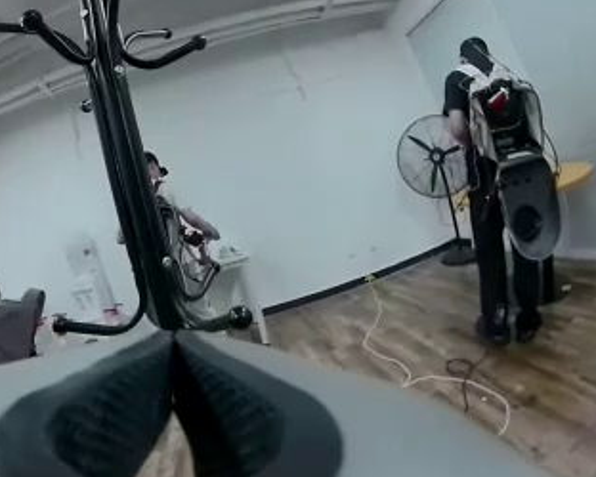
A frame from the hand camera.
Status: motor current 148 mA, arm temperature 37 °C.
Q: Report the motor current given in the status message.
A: The motor current is 148 mA.
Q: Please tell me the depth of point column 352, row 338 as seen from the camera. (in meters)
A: around 2.27 metres
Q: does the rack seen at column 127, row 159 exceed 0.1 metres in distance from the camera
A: yes
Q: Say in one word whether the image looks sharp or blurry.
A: Blurry
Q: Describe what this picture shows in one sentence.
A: A tilted view of a room with a wooden floor and pale walls, where a black coat stand rises in front of the gripper, a person wearing a backpack-like device stands near a pedestal fan on the right, and another person is partly hidden on the left.
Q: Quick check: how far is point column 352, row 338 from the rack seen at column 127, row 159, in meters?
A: around 2.25 metres
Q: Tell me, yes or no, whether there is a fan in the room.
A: Yes, there is a fan.
